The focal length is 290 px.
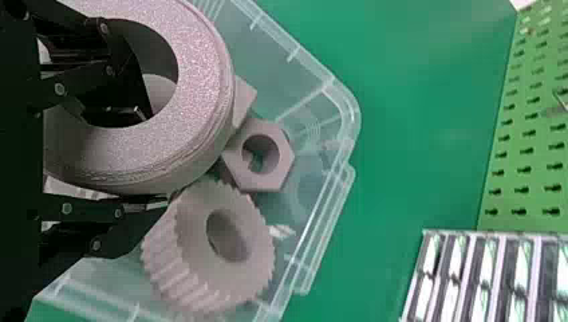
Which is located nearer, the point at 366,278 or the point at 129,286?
the point at 129,286

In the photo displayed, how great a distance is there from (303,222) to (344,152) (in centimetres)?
8.5

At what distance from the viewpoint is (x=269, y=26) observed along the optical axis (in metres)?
0.279

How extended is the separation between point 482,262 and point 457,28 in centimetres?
59.2

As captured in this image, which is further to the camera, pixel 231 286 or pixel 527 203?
pixel 527 203

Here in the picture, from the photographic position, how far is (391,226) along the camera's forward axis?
0.508 meters

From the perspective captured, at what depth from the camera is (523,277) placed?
0.371 m

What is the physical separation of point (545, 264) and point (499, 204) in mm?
281

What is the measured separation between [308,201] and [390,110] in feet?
1.167

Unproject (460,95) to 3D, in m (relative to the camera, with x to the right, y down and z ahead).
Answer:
(0.413, -0.160, 0.678)

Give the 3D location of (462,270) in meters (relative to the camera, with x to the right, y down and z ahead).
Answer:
(0.270, 0.162, 0.436)

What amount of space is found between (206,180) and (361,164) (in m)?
0.318

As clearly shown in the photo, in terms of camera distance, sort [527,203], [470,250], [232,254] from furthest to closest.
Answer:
[527,203], [470,250], [232,254]

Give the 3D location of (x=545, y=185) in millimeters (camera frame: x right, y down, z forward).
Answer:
(507, 43, 557)

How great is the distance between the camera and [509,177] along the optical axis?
2.047 feet

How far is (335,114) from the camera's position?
0.330m

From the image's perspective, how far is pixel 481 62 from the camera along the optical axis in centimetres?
74.9

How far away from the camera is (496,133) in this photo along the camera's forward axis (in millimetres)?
713

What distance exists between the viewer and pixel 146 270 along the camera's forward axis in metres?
0.225

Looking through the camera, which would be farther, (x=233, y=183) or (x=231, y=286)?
(x=233, y=183)

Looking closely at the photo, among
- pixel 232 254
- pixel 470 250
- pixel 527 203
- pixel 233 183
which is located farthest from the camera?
pixel 527 203

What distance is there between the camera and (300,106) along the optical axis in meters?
0.357

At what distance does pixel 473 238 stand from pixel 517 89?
0.520 meters
